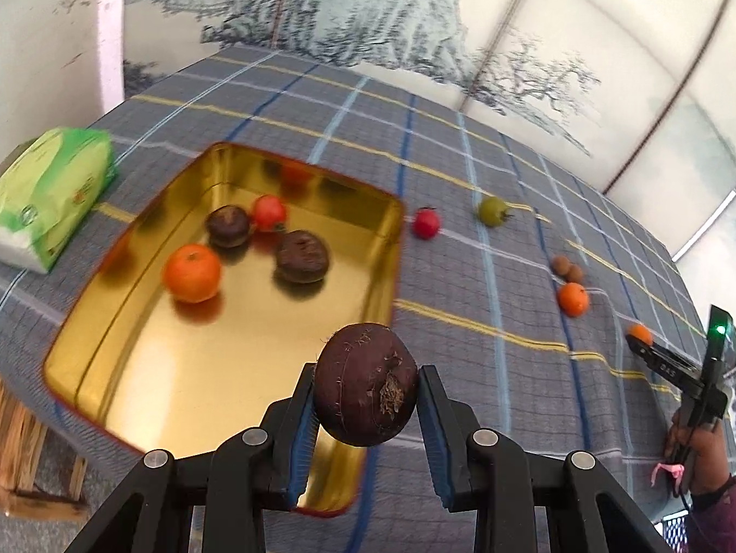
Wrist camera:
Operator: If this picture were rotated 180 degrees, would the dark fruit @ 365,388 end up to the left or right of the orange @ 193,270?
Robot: left
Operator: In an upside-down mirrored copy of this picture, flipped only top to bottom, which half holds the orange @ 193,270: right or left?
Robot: left
